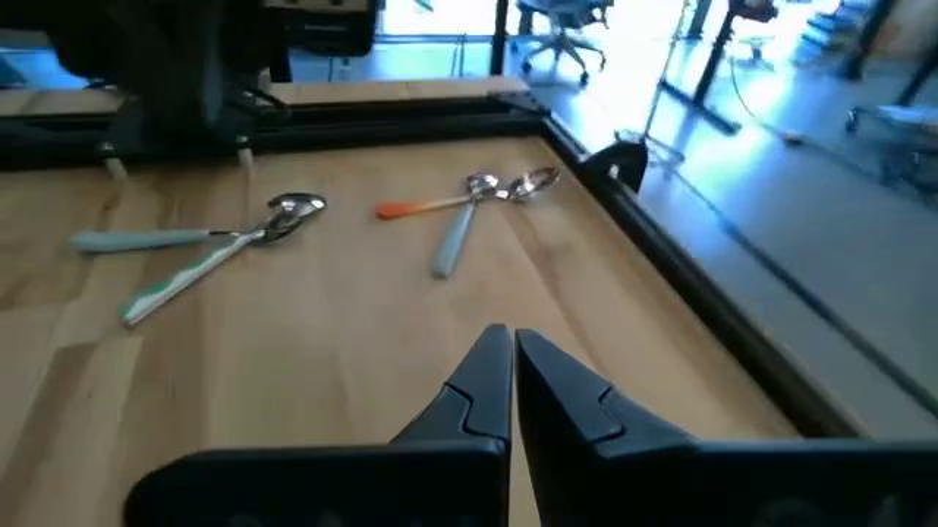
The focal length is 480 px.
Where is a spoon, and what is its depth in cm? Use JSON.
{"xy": [295, 205], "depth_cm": 39.5}
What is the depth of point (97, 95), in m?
0.510
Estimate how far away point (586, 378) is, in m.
0.077
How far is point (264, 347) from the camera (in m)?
0.292
